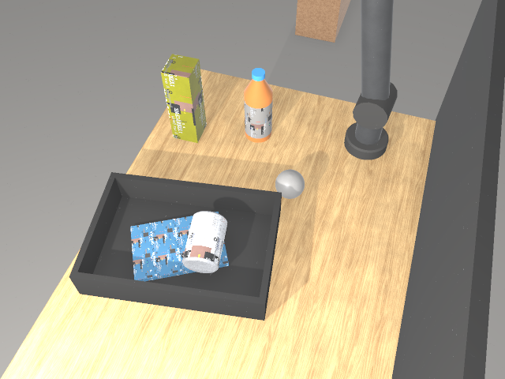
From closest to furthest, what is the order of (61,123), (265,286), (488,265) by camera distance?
(488,265) < (265,286) < (61,123)

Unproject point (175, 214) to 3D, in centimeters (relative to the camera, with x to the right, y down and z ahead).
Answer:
(-17.3, 5.6, 116.7)

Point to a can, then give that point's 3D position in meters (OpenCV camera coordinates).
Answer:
(205, 242), at (-0.093, 0.104, 1.027)

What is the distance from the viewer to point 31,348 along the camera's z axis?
0.989 metres

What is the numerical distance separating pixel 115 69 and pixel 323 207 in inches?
80.06

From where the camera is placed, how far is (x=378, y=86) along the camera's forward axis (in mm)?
1103

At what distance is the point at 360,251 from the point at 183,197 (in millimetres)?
407

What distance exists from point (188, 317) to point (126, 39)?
2.362 m

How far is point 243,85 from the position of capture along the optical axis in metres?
1.423

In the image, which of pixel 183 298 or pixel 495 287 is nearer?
pixel 183 298

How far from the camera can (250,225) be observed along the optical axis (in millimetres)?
1148

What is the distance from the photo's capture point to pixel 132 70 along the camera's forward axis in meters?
2.845

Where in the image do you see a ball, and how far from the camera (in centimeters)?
(289, 184), 114.4 centimeters

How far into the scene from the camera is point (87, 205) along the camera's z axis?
90.80 inches

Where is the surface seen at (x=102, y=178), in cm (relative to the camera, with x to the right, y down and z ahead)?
(-69.1, -4.9, 239.6)

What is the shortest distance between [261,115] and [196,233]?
1.135 feet

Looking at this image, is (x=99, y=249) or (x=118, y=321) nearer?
(x=118, y=321)

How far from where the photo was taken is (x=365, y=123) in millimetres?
1176

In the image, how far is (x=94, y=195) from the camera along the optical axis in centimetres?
234.0
